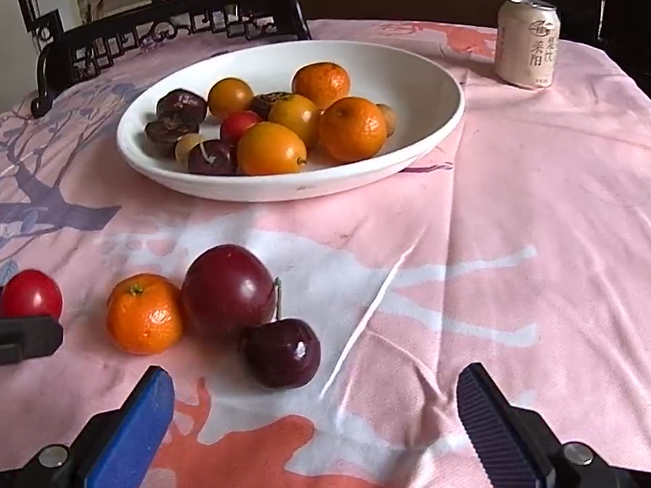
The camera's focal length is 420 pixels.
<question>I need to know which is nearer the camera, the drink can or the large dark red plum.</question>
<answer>Going with the large dark red plum.</answer>
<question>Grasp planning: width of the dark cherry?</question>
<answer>Best guess: 3 centimetres.</answer>
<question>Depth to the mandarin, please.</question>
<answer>The camera is 16 centimetres from the mandarin.</answer>
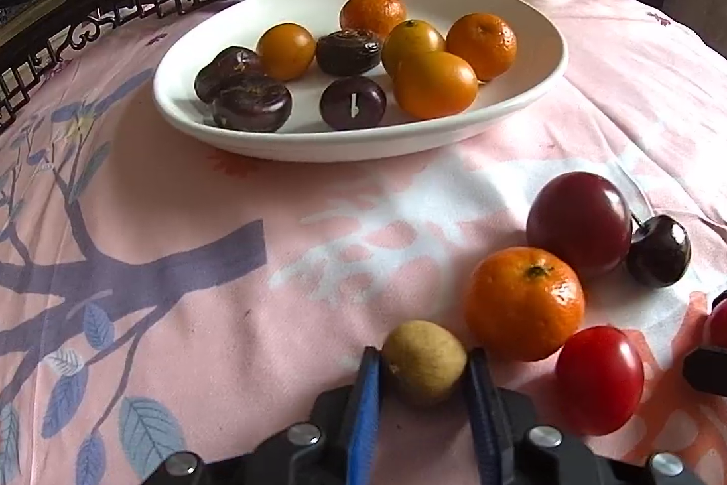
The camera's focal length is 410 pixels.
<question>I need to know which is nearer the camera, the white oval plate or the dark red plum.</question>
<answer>Going with the dark red plum.</answer>
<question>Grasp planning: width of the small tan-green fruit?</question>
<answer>Best guess: 2 centimetres.</answer>
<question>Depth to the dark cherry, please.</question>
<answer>The camera is 13 centimetres from the dark cherry.</answer>
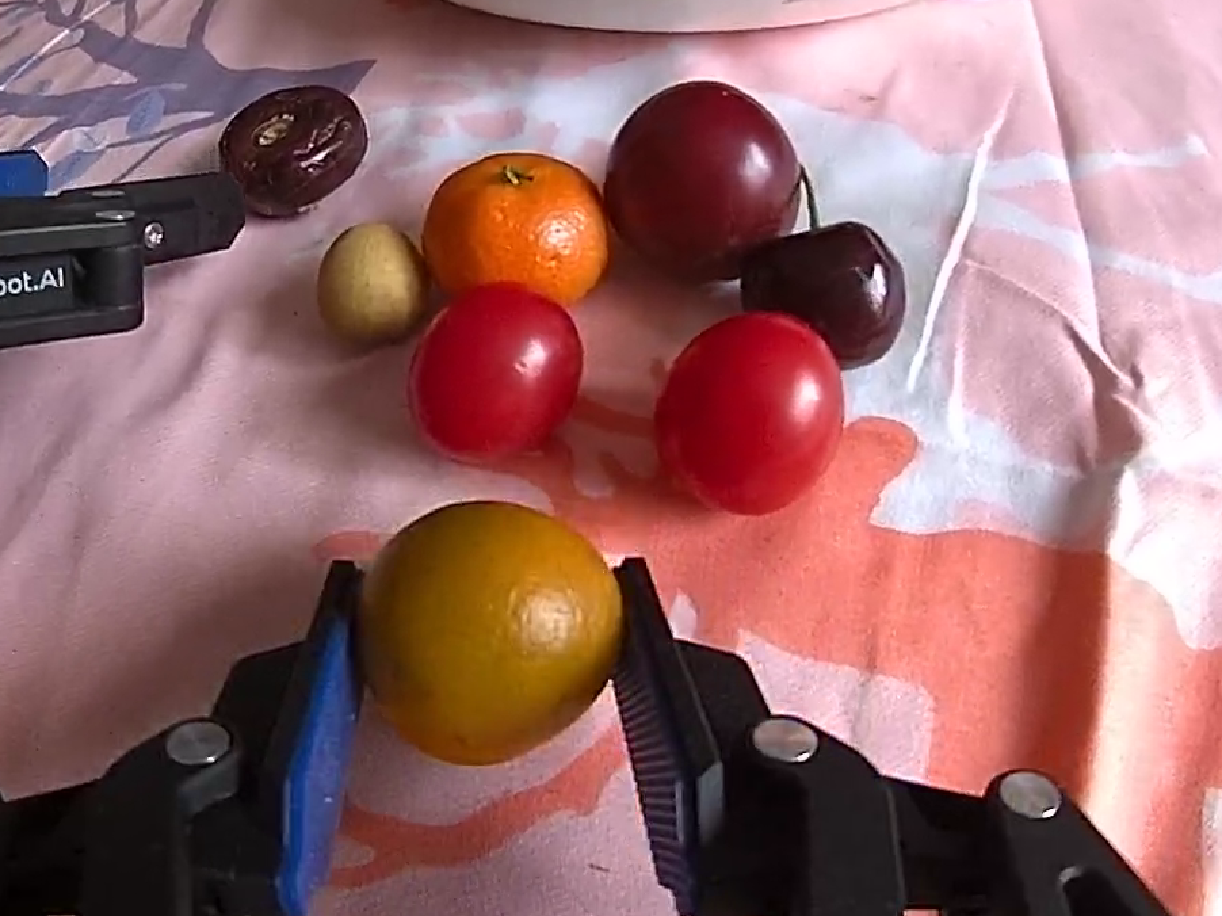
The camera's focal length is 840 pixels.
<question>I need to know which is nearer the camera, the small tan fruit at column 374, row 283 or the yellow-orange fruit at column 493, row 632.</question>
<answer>Going with the yellow-orange fruit.</answer>
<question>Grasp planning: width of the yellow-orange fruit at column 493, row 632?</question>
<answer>Best guess: 3 centimetres.</answer>
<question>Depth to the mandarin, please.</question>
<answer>The camera is 15 centimetres from the mandarin.</answer>
